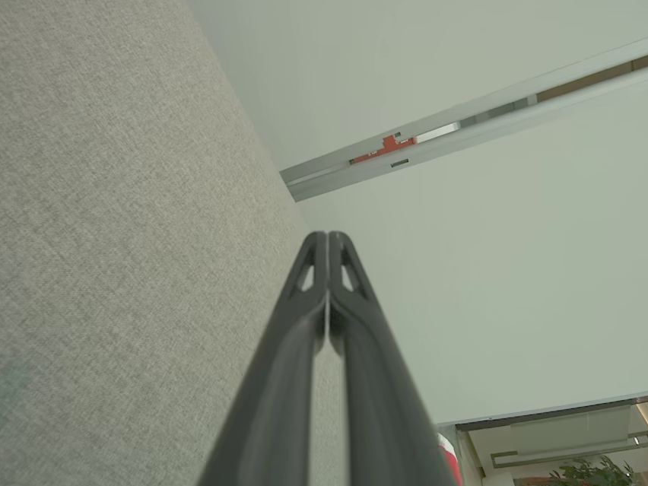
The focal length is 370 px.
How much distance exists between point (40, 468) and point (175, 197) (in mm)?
153

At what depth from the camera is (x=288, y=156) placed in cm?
76.2

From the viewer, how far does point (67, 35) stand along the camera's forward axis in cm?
19.0

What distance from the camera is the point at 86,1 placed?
20.9cm

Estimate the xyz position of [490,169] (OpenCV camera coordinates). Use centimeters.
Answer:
(33.0, -14.5, 73.6)

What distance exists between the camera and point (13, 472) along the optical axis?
12.9cm

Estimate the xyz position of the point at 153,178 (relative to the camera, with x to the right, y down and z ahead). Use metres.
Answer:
(-0.104, -0.040, 0.223)

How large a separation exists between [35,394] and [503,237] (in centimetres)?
85.3

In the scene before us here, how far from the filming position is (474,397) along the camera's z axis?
1.17 meters

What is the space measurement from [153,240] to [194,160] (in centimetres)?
8.2

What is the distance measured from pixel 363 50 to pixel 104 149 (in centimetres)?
55.6

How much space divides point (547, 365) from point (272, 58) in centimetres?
106.5

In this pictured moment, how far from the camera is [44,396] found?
0.14 metres

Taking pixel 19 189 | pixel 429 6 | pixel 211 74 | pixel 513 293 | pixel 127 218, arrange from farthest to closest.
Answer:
pixel 513 293, pixel 429 6, pixel 211 74, pixel 127 218, pixel 19 189

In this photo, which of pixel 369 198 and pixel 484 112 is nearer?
pixel 484 112

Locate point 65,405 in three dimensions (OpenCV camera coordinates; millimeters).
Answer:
(-105, 66, 149)

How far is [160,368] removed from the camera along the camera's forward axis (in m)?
0.20

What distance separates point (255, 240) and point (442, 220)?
58.4 centimetres

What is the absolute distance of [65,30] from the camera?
19.0 cm

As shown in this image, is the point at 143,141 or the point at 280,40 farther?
the point at 280,40

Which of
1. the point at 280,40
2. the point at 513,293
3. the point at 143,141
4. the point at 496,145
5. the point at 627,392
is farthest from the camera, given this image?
the point at 627,392

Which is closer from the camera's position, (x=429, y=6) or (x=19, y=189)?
(x=19, y=189)

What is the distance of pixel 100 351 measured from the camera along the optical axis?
16.7 centimetres
